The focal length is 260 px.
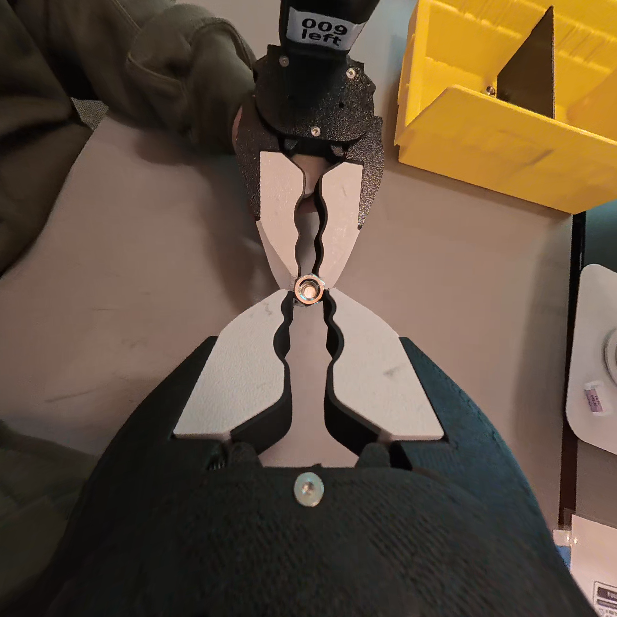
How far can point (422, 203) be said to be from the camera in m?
0.32

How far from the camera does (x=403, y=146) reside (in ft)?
0.97

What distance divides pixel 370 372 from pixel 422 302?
241mm

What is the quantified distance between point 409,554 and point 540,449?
13.97 inches

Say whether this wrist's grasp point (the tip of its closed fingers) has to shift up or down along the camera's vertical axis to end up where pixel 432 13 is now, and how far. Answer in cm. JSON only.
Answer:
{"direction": "up", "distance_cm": 36.1}

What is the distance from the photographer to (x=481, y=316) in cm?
30.3

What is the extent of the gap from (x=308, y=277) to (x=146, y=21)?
0.858 ft

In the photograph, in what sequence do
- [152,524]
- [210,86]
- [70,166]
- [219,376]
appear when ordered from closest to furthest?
[152,524]
[219,376]
[210,86]
[70,166]

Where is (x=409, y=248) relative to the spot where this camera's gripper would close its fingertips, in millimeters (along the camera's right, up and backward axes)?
(119, 62, -160)

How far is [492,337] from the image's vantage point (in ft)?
0.98

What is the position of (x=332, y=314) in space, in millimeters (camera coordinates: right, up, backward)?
(10, -2, -107)

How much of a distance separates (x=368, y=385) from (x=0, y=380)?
30.2 centimetres

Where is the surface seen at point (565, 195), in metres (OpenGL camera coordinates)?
(0.321, 0.142, -0.324)

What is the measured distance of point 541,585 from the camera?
0.04 m

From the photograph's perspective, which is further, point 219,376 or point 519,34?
point 519,34

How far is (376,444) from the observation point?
0.06 m

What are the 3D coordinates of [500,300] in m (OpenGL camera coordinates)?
(0.231, 0.009, -0.311)

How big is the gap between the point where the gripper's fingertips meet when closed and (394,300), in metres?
0.17

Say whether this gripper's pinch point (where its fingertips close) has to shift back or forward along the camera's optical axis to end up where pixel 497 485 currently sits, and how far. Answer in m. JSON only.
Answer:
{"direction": "back", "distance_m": 0.090}

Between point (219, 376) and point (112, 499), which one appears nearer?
point (112, 499)

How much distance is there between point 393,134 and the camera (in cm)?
33.4

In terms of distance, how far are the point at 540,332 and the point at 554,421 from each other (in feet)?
0.33

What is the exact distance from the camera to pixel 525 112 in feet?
0.76

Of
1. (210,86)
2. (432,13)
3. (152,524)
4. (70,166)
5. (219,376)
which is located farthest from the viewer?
(432,13)

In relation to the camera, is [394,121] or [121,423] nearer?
[121,423]

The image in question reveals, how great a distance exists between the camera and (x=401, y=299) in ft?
0.95

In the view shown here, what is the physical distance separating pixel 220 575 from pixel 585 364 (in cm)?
43.7
